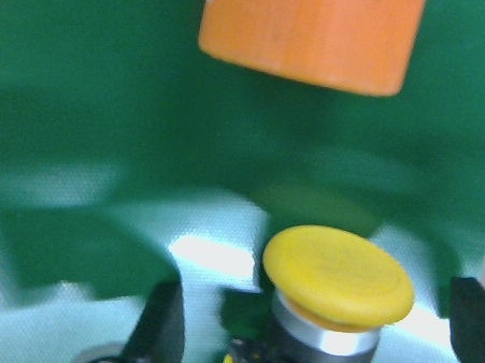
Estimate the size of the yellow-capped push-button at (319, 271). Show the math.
Real span ~ 4.0 cm
Edges: (266, 250), (411, 308)
Apparent span = sqrt((411 - 266)**2 + (308 - 250)**2) = 156 px
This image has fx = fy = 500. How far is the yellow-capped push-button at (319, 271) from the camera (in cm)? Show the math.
Distance = focal length * real span / apparent span = 500 * 4.0 / 156 = 12.8 cm
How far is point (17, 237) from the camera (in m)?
0.13
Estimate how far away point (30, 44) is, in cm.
11.9
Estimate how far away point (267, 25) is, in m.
0.10
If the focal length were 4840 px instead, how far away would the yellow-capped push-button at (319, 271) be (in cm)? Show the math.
Distance = focal length * real span / apparent span = 4840 * 4.0 / 156 = 124.1 cm
